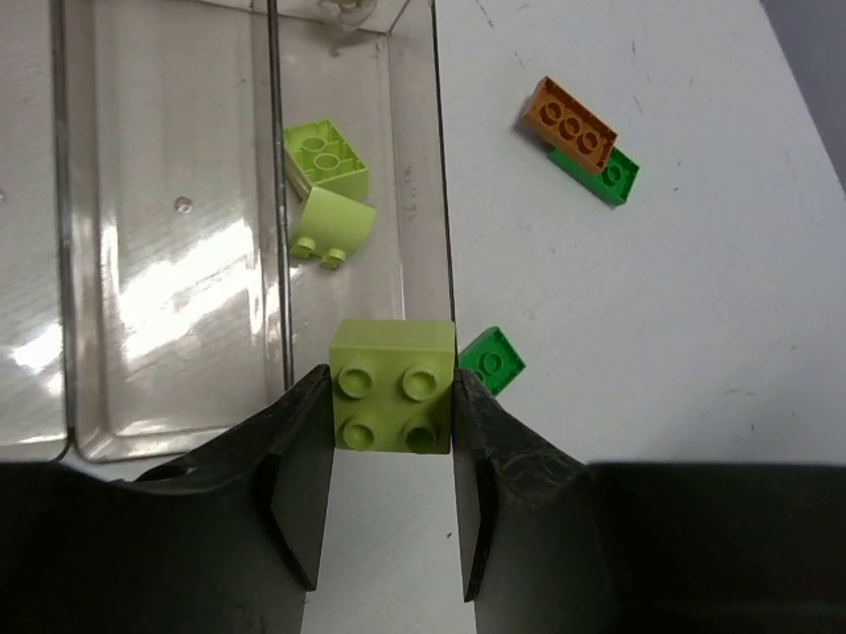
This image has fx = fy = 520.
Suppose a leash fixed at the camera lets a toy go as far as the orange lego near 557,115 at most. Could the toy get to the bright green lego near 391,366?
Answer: yes
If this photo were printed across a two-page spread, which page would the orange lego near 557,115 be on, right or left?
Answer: right
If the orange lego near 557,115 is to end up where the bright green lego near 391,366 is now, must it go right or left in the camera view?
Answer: left
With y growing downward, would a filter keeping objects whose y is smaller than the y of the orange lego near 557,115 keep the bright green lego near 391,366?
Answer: no
